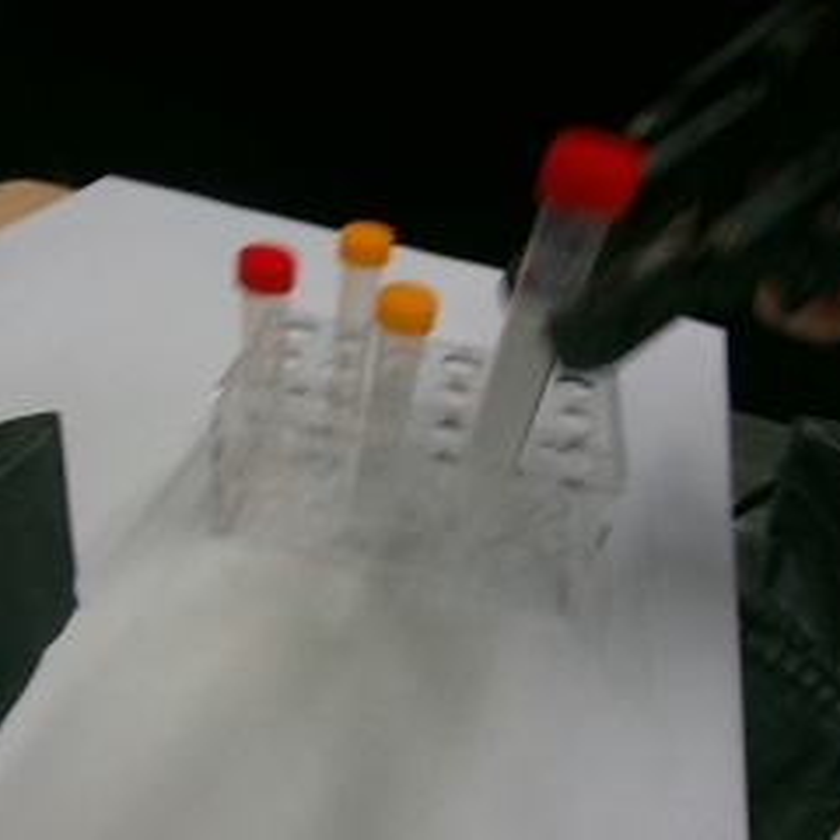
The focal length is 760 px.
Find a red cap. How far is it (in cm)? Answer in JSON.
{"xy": [596, 159], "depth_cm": 16.9}
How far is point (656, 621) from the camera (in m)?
0.31
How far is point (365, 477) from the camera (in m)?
0.29
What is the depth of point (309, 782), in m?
0.24
